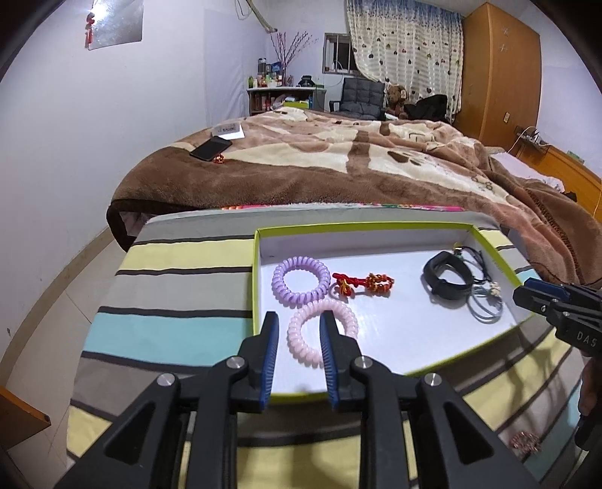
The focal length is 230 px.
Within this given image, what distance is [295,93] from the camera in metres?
1.964

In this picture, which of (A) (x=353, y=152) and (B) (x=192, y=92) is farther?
(B) (x=192, y=92)

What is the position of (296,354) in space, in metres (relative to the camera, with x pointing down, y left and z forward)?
(0.069, 0.001, 0.158)

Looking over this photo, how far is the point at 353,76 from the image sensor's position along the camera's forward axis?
1876 millimetres

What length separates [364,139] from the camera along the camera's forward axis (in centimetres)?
81.5

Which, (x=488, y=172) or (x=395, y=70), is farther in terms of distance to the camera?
(x=395, y=70)

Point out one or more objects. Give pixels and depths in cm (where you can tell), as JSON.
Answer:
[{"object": "red knotted charm", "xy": [363, 283], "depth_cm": 20.1}, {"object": "green-rimmed white tray", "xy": [257, 286], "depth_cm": 17.5}, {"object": "phone", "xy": [211, 148], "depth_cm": 65.5}, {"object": "pink coil hair tie", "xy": [296, 333]}, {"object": "small copper-coloured ornament", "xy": [525, 448]}, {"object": "purple coil tie", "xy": [301, 275]}]

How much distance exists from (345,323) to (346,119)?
4.908 feet

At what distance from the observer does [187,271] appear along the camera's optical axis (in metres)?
0.217

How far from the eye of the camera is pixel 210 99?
1.514 meters

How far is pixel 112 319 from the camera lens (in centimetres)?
16.2

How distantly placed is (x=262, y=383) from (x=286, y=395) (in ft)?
0.155

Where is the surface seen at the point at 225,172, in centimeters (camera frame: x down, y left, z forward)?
(-22.6, 19.0, 55.5)

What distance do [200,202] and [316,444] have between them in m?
0.520

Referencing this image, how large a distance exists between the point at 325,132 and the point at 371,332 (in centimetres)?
89.7

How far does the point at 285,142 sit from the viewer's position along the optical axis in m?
0.754

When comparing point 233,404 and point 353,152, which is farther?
point 353,152

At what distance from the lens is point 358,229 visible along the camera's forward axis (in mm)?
232
